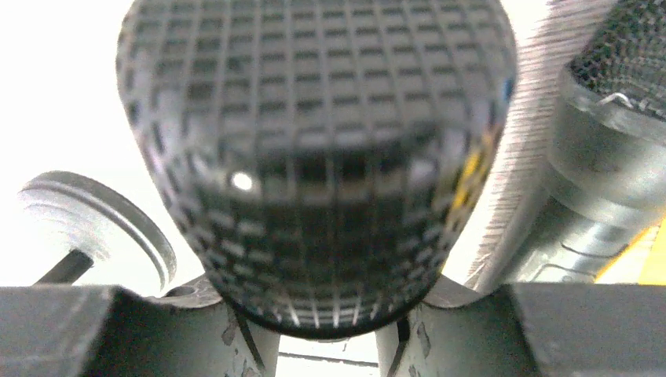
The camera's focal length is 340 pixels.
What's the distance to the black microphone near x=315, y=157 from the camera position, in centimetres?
About 4.3 cm.
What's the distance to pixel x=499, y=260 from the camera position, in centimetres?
About 13.6 cm.
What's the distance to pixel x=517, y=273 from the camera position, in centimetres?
About 12.7 cm.
